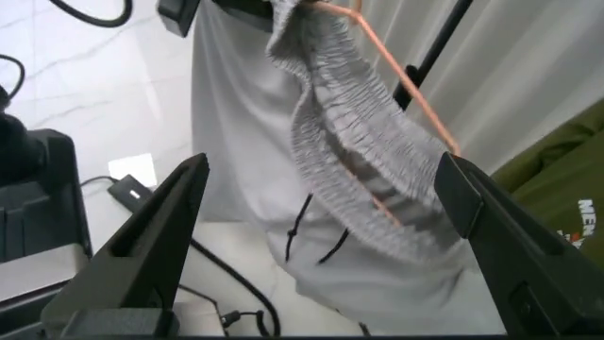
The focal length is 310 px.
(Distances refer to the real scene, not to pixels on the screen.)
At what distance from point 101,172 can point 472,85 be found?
4.974 ft

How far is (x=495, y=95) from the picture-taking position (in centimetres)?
108.9

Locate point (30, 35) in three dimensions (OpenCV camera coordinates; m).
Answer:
(-1.375, -0.679, 1.526)

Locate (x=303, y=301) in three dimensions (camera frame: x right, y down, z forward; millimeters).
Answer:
(11, 466, 1058)

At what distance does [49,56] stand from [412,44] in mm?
1770

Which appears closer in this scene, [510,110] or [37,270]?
[37,270]

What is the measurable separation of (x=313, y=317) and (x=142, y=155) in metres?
0.936

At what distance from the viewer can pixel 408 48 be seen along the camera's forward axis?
145.6cm

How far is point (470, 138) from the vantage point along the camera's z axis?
3.996 ft

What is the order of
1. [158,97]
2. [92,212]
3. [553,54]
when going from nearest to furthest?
1. [553,54]
2. [92,212]
3. [158,97]

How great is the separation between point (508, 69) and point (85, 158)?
1.628 m

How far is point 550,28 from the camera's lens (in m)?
0.879

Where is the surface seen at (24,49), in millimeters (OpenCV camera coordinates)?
(-1357, -584, 1470)

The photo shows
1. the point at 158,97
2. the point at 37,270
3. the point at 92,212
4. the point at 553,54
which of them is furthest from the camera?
the point at 158,97

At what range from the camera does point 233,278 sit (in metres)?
1.061

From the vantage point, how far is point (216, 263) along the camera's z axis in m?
1.078

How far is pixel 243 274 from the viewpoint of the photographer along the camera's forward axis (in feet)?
3.523

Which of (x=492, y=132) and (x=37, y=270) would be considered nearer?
(x=37, y=270)

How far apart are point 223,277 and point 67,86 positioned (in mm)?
1166

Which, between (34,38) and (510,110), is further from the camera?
(34,38)

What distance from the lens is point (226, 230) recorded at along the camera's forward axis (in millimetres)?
1153

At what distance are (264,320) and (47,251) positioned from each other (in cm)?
75.4

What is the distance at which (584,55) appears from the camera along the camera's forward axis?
0.824 metres
